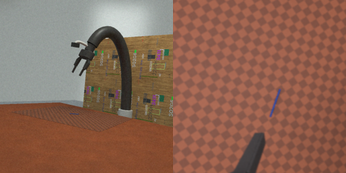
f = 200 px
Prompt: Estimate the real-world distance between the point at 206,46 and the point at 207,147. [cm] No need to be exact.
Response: 17 cm

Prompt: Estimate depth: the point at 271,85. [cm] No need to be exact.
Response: 35 cm

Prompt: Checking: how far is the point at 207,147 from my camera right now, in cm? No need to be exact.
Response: 36 cm

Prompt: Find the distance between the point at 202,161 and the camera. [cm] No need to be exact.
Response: 36 cm

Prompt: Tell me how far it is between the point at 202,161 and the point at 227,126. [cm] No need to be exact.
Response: 7 cm

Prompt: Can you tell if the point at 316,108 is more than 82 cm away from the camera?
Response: No

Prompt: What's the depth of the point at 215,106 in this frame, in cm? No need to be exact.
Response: 36 cm

